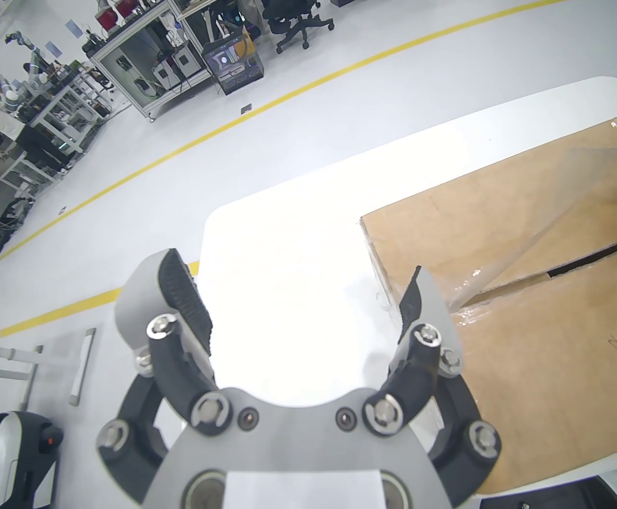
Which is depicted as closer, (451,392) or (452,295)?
(451,392)

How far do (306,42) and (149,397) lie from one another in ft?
10.06

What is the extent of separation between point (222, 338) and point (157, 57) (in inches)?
139.83

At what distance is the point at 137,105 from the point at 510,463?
3.85m

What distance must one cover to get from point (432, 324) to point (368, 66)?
2.27 metres

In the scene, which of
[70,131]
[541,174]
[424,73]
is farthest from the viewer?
[70,131]

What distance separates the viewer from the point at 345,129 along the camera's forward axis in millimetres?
1487

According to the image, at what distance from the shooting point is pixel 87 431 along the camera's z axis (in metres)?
1.18

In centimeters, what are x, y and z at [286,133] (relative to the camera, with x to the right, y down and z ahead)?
(-10.5, -90.6, 169.0)

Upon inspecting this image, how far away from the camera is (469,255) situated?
198 mm

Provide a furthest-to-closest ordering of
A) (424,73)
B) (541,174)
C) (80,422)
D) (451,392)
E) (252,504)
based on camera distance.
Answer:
(424,73) > (80,422) > (541,174) > (451,392) > (252,504)

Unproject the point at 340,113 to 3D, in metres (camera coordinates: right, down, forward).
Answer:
(0.274, -0.995, 1.582)

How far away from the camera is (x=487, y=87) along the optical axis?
1.24 m

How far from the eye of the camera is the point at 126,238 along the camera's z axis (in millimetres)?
1858

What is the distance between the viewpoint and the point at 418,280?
11.0 centimetres

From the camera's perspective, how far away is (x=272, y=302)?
43.4 centimetres

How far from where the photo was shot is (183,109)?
2.63m

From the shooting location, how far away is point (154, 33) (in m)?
2.42

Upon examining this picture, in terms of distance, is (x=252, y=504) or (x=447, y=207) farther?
(x=447, y=207)

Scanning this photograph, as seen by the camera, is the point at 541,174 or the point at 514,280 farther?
the point at 541,174

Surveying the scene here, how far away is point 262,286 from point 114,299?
1687mm

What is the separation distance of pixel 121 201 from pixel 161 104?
4.637 feet

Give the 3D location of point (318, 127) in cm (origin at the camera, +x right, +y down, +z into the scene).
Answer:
(12.4, -90.6, 159.9)
